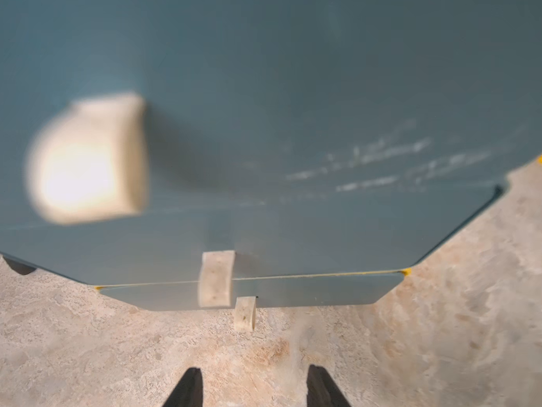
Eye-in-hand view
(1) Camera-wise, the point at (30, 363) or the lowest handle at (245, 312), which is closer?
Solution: The lowest handle at (245, 312).
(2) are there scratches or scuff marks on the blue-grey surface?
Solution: yes, there are
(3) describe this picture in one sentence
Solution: a close view down the front of a blue-grey piece of furniture that looks like drawers with pale knobs, standing on a mottled beige floor, with two dark gripper tips at the bottom edge.
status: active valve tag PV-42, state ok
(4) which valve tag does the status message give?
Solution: PV-42
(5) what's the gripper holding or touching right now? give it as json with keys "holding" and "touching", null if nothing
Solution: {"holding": null, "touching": null}
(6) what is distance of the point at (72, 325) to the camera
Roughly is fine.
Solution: 9 in.
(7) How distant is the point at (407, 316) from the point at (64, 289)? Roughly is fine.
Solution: 12 in.
